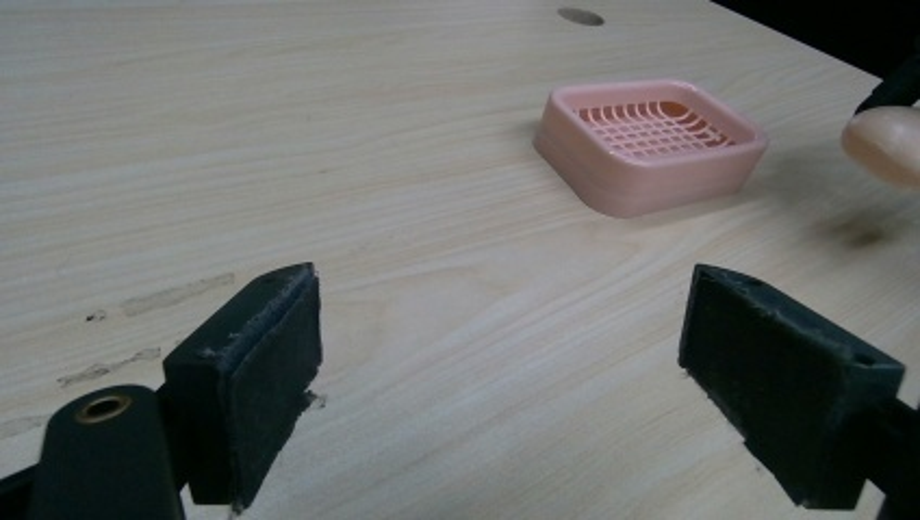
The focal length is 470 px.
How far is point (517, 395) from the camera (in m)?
0.18
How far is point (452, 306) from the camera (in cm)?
20.0
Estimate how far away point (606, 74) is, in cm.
38.6
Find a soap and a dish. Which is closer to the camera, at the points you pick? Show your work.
Soap: pixel (888, 144), depth ≈ 21.9 cm
Dish: pixel (649, 141), depth ≈ 29.0 cm
Depths: 21.9 < 29.0
Closer to the camera: soap
